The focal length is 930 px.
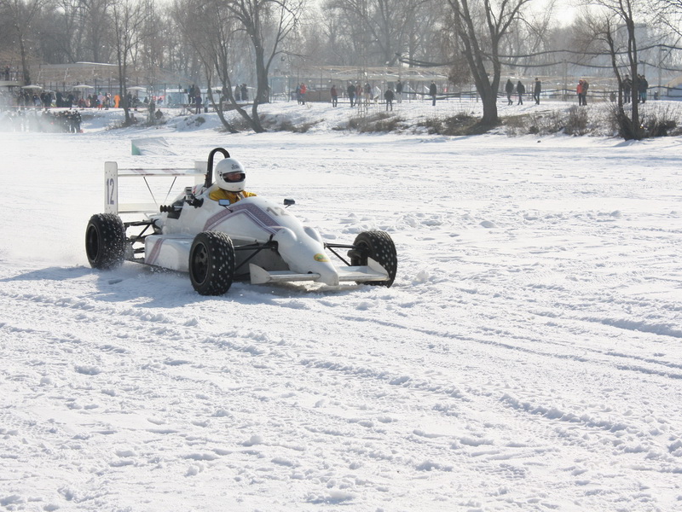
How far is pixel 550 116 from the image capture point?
4035 cm

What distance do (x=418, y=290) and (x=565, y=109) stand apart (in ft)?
120

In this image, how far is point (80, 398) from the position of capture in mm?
6172

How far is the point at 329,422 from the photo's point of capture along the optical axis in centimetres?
568

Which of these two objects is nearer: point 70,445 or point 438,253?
point 70,445

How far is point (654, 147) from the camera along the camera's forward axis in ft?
103

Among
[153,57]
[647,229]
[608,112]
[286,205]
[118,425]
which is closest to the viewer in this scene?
[118,425]

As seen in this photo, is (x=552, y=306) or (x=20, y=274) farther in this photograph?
(x=20, y=274)

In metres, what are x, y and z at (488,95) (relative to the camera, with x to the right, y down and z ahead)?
(6.73, -7.31, 42.44)

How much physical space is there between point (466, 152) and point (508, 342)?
2552cm

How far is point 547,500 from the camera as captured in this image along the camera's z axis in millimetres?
4542

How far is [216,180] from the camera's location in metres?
10.6

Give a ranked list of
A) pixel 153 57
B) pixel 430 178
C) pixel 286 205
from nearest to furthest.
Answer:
1. pixel 286 205
2. pixel 430 178
3. pixel 153 57

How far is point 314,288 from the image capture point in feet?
32.9

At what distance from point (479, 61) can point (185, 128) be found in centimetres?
2170

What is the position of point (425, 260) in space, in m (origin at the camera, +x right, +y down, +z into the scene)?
(1.06, 0.06, 11.68)

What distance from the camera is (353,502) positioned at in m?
4.57

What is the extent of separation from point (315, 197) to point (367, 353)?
12.2m

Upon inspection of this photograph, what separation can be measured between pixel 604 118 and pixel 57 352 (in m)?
34.6

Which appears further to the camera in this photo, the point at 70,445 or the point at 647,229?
the point at 647,229

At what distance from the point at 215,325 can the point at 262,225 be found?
197cm

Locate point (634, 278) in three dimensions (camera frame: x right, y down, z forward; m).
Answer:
(3.17, 0.24, 10.09)

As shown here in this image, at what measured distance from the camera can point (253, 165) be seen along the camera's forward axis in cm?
2781
